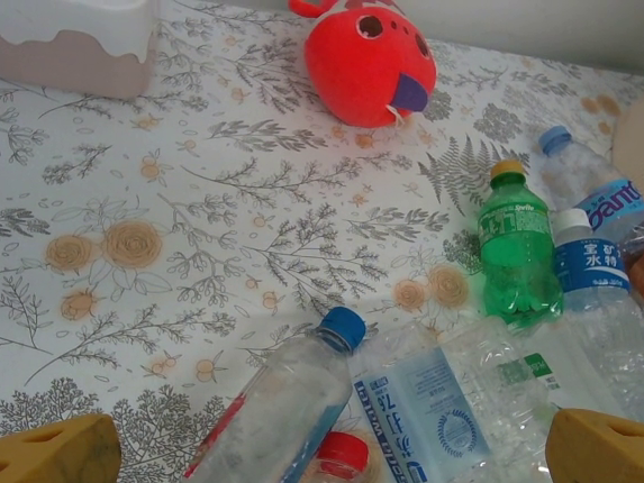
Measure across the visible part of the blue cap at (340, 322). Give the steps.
Physical span ≈ 2.9 cm
Opposite edges: (327, 313), (362, 337)
Span in pixels = √((362 − 327)² + (337 − 313)²) = 42 px
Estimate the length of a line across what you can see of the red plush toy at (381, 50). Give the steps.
Physical span ≈ 10.6 cm
Opposite edges: (309, 71), (424, 38)
Span in pixels = √((424 − 309)² + (71 − 38)²) = 120 px
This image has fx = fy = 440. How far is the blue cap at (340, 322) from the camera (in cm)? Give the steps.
Distance from the camera = focal length × physical span / span in pixels = 440 × 2.9 / 42 = 30.4 cm
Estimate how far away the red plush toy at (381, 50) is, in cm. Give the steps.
Distance from the camera = focal length × physical span / span in pixels = 440 × 10.6 / 120 = 38.9 cm
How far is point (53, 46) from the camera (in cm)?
31.0
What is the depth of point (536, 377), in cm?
32.7
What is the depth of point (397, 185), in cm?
42.3
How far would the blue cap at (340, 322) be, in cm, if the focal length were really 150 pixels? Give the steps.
Distance from the camera = focal length × physical span / span in pixels = 150 × 2.9 / 42 = 10.4 cm
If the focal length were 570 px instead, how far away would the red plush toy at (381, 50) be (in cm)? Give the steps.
Distance from the camera = focal length × physical span / span in pixels = 570 × 10.6 / 120 = 50.4 cm
